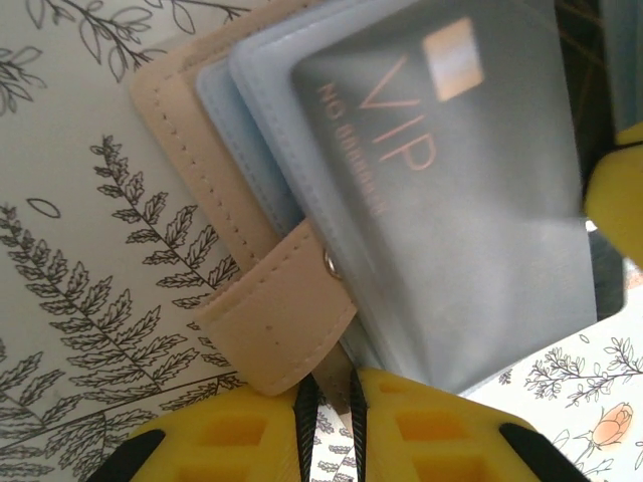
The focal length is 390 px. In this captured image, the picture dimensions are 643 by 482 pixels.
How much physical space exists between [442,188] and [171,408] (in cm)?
7.3

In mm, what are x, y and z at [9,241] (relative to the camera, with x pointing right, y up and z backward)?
(-54, 0, -67)

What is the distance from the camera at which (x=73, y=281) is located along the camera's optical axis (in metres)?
0.07

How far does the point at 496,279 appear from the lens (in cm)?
9.0

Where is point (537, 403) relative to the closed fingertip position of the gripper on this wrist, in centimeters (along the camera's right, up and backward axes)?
(6.5, -1.7, -2.8)

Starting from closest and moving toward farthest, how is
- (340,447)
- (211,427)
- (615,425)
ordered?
(211,427), (340,447), (615,425)

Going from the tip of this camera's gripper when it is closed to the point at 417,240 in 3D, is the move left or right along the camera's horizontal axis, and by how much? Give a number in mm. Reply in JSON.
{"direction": "right", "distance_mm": 17}

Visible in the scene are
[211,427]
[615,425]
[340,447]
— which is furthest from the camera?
[615,425]

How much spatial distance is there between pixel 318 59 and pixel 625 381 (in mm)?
150

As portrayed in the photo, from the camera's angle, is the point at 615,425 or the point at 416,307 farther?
the point at 615,425

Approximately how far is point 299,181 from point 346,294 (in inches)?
0.95

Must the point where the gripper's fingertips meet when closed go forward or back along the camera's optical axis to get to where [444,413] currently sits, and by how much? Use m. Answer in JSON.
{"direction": "back", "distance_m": 0.025}

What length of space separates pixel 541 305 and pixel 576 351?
40 millimetres

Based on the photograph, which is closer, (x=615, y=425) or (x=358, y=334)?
(x=358, y=334)

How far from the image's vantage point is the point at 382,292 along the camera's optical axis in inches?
3.14

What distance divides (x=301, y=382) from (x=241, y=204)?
0.124 feet

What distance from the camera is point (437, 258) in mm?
83

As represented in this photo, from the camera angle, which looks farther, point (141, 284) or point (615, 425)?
point (615, 425)

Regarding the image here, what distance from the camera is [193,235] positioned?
76mm

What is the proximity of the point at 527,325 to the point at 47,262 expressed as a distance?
0.11 meters

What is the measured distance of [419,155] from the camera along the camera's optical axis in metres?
0.07

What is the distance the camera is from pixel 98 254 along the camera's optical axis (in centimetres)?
7.2

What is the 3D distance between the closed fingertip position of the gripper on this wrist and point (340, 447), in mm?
20

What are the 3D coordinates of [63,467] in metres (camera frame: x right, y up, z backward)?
(-0.053, -0.046, -0.078)

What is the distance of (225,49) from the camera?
6.9 cm

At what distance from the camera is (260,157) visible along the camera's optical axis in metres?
0.07

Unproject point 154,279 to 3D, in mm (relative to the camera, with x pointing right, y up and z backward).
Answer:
(-33, -7, -76)
